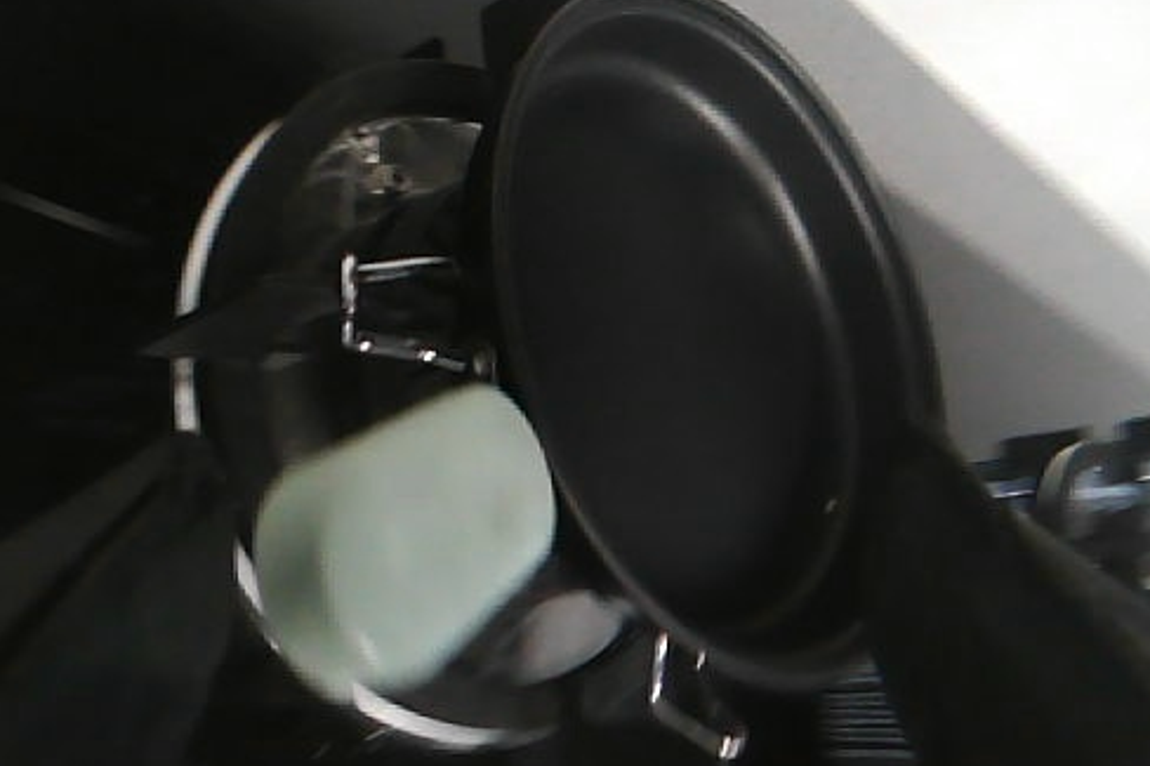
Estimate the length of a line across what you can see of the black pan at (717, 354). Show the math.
True size ≈ 16.0 cm
Opposite edges: (558, 13), (856, 623)
Size in the image = √((856 - 558)² + (623 - 13)²) = 679 px
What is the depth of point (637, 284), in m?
0.287
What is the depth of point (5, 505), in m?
0.225
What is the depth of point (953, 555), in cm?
9.7
